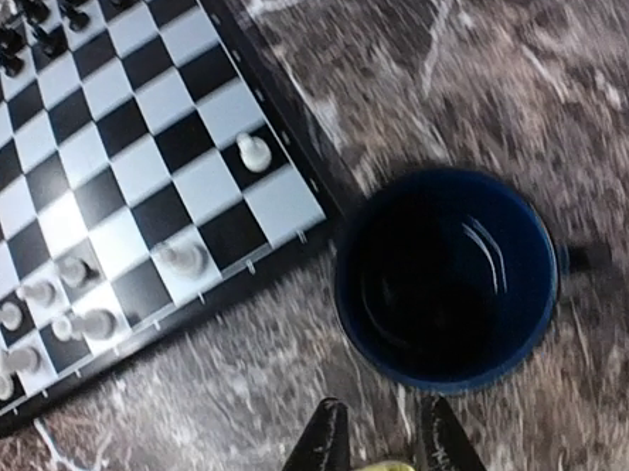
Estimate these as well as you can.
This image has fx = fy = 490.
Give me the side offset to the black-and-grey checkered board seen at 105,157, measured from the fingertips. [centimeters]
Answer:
left 16.7 cm
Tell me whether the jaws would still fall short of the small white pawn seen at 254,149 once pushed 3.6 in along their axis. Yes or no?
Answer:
yes
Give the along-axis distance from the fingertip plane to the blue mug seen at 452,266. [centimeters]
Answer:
14.4 cm
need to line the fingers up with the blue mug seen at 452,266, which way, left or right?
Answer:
right
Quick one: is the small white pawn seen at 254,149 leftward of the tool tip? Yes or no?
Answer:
yes
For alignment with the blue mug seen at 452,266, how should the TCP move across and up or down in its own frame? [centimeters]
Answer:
right 3.7 cm, down 6.6 cm
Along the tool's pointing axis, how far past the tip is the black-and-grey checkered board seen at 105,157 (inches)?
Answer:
6.9 in
